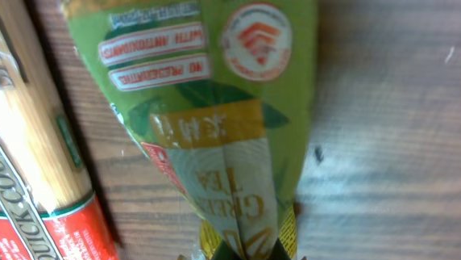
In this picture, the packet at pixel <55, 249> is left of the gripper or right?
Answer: Left
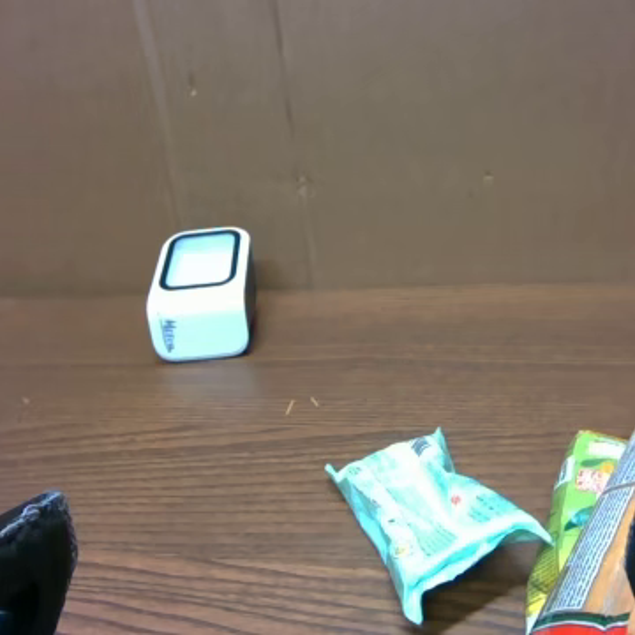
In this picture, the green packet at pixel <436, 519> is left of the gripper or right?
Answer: Right
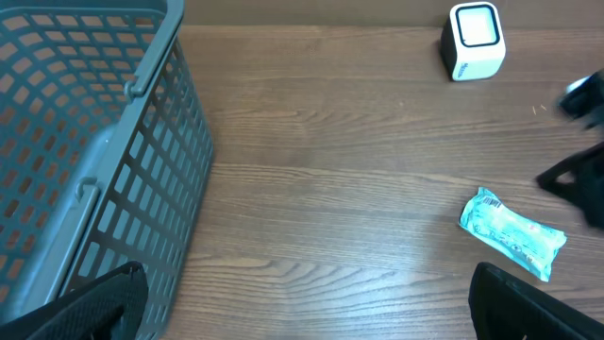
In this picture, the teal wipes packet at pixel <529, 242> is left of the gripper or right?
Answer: Right
